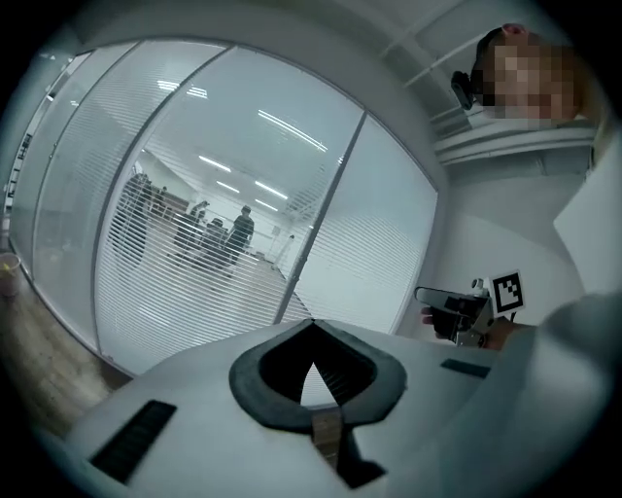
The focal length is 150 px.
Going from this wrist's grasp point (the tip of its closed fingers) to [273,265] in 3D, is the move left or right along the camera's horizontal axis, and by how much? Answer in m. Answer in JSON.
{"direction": "left", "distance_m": 0.197}

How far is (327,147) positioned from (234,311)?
3.432ft

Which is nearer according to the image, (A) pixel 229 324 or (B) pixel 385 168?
(A) pixel 229 324

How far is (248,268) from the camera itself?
2.212 ft

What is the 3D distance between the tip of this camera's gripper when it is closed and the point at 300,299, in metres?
0.700

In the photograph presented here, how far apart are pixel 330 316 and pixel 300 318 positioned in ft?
0.642

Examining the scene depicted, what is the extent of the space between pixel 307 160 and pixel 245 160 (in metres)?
0.330

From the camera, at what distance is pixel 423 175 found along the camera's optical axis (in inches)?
45.43

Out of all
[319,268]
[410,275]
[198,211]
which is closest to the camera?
[198,211]

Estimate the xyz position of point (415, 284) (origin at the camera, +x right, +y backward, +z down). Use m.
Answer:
(0.960, -1.168, 0.335)

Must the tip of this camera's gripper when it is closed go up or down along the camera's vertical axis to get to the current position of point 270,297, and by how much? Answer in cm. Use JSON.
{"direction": "down", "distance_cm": 19.8}

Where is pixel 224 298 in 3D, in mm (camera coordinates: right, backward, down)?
(-421, -637, 244)

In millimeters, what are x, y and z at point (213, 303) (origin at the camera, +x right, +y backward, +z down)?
(-480, -616, 273)

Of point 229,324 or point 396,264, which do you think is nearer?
point 229,324

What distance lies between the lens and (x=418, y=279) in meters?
1.180

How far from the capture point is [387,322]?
106.7 centimetres

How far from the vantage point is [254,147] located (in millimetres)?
635

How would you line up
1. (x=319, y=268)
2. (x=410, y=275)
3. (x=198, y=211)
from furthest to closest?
1. (x=410, y=275)
2. (x=319, y=268)
3. (x=198, y=211)

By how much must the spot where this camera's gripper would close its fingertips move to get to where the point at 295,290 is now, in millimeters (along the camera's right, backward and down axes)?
(-89, -647, 170)

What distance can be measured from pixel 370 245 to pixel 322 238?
36.0cm

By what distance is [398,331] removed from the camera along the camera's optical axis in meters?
1.148

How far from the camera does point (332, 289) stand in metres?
0.841

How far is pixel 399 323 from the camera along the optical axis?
1.140 metres

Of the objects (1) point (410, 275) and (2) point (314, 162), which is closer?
(2) point (314, 162)

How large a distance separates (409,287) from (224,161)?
1.596 m

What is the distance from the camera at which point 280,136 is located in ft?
2.213

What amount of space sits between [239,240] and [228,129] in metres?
0.588
